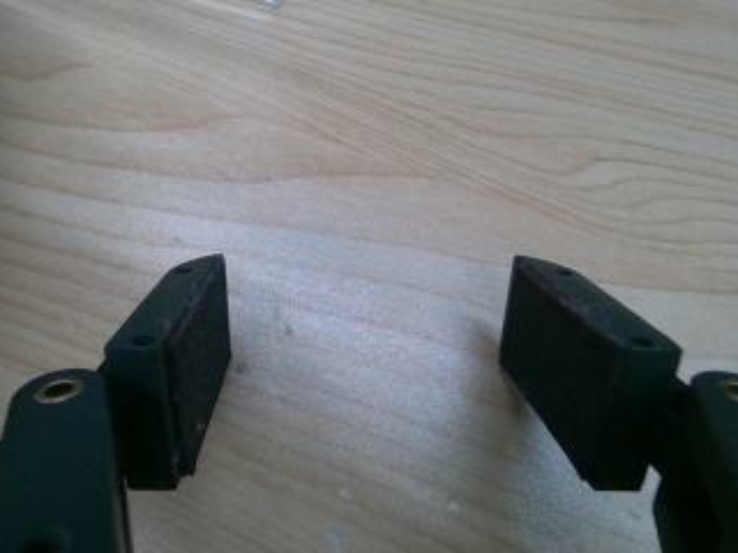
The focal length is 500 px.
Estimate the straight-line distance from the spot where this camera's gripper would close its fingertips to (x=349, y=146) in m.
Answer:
0.05

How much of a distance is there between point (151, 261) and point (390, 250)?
58 mm

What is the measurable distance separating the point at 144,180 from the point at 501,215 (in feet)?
0.31

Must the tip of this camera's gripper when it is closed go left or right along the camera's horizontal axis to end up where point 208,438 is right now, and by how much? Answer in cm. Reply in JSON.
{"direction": "left", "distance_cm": 3.1}

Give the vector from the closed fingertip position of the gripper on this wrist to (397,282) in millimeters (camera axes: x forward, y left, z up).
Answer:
(7, -7, 5)

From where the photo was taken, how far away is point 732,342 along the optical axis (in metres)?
0.12

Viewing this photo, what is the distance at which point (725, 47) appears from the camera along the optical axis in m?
0.17

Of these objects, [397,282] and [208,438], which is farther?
[397,282]

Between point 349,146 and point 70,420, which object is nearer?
point 70,420

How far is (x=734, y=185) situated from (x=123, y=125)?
169 mm

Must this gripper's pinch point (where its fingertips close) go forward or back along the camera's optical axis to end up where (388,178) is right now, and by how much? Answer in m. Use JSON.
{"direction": "forward", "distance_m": 0.022}

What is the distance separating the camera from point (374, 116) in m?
0.14

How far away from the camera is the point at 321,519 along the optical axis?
0.306ft

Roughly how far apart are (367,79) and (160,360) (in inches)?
4.62

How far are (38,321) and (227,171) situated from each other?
5.8cm

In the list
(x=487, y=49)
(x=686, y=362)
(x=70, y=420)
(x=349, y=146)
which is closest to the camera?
(x=70, y=420)

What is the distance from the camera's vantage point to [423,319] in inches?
4.54

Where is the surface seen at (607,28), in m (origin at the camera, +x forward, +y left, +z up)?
(0.172, -0.079, 0.082)

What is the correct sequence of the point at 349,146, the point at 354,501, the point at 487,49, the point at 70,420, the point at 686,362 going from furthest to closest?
the point at 487,49
the point at 349,146
the point at 686,362
the point at 354,501
the point at 70,420

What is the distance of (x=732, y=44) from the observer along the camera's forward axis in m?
0.17

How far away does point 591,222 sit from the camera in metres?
0.13

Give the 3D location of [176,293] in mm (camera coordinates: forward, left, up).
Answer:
(77, 31, -3)

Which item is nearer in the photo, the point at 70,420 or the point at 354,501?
the point at 70,420

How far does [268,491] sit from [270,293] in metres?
0.04

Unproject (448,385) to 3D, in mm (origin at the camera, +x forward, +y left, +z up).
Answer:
(108, -17, -23)

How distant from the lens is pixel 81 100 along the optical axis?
0.458ft

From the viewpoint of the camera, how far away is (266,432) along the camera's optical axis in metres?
0.10
